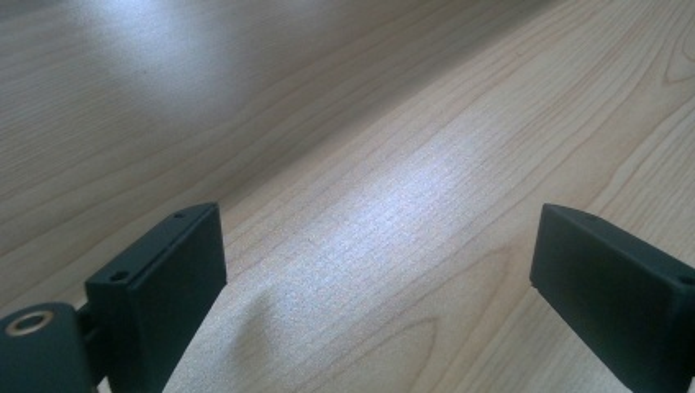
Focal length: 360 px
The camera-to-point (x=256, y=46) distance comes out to 7.5 in.
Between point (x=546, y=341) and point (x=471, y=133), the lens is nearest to point (x=546, y=341).
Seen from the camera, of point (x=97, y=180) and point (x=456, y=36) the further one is point (x=456, y=36).
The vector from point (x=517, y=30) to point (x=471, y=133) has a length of 3.6 in.
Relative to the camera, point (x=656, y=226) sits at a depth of 5.3 in.
